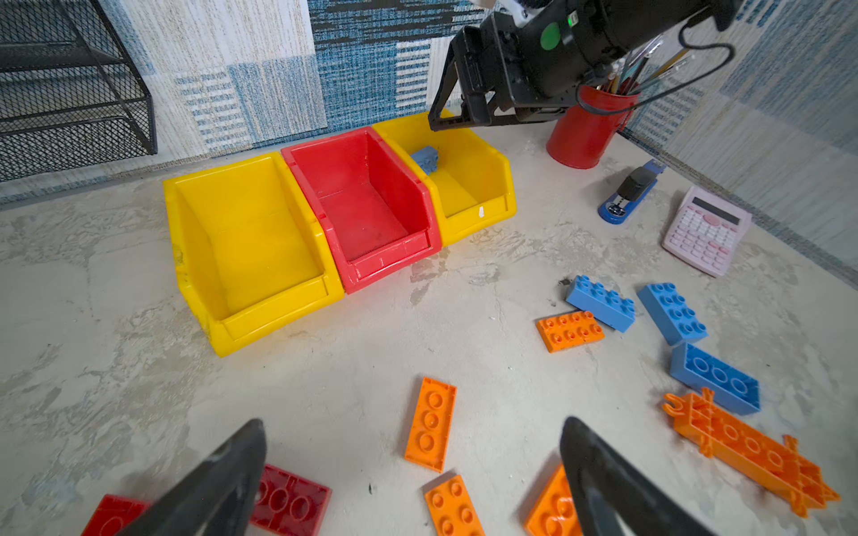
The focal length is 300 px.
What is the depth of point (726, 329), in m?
0.344
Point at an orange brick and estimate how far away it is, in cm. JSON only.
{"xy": [448, 499], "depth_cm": 22.9}
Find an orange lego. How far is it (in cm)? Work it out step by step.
Position in the image: (433, 414)
Opposite edges: (412, 420), (449, 429)
Span in the image = √((449 − 412)² + (429 − 420)²) = 38 px
True span ≈ 3.2 cm
Depth = focal length × true span ÷ span in the image = 300 × 3.2 ÷ 38 = 25.3 cm
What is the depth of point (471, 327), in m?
0.324
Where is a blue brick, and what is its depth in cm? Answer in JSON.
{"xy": [612, 309], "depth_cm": 32.0}
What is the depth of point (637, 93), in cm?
43.2
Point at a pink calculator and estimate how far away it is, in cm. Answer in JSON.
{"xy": [710, 226], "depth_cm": 42.4}
